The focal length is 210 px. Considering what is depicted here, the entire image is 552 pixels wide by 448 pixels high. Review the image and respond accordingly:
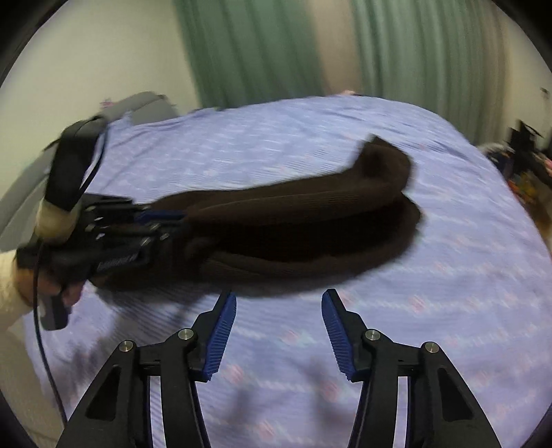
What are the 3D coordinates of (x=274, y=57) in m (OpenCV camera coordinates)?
(-0.035, -1.663, 1.444)

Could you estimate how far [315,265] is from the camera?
0.740 feet

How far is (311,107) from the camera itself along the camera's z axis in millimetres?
806

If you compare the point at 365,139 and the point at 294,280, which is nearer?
the point at 294,280

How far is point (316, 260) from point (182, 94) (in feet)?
8.08

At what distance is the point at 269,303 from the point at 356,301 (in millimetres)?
92

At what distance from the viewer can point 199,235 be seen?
223 millimetres

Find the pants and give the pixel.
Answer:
(293, 227)

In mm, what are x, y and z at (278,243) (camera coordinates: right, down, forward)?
(0, 7, 241)

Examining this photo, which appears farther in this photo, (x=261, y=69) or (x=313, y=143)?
(x=261, y=69)

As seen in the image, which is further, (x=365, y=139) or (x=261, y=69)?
(x=261, y=69)

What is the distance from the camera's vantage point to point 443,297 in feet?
0.60

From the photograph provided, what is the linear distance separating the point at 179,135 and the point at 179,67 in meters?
1.68

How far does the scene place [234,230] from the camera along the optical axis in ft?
0.74

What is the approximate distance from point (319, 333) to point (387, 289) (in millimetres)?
89

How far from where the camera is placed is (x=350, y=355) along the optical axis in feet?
0.22

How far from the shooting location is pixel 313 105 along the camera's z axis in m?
0.83

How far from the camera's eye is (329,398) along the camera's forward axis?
0.14 m
